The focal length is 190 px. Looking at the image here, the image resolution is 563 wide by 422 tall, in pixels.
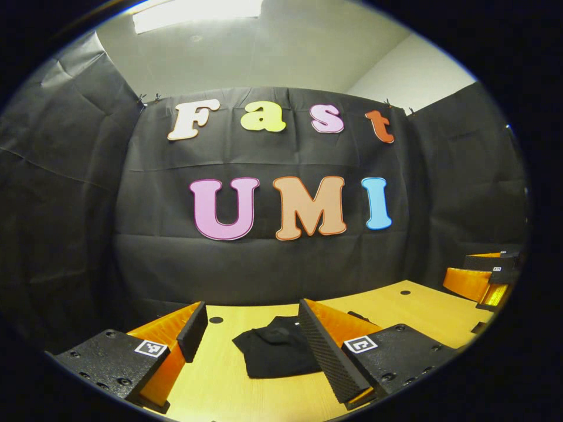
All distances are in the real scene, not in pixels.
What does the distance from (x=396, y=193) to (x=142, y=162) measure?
132.2 centimetres

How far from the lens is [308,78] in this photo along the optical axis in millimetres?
1822

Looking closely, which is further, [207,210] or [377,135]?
[377,135]

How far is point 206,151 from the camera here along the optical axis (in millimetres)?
775

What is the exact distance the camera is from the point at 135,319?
0.551 m

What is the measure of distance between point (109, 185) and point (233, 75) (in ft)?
6.927

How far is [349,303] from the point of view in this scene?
2.146ft

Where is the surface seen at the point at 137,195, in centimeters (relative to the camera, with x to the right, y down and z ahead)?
(-67.5, -8.9, 68.4)

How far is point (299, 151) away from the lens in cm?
81.6

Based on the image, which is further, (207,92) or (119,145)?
(207,92)

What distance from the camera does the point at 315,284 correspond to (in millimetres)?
741

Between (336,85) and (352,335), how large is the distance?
111.00 inches

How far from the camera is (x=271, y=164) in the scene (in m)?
0.786

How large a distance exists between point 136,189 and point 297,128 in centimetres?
86.5

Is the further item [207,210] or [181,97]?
[181,97]

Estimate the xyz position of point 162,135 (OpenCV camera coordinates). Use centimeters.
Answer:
(-61.1, -46.8, 76.4)

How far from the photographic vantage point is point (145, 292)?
606mm
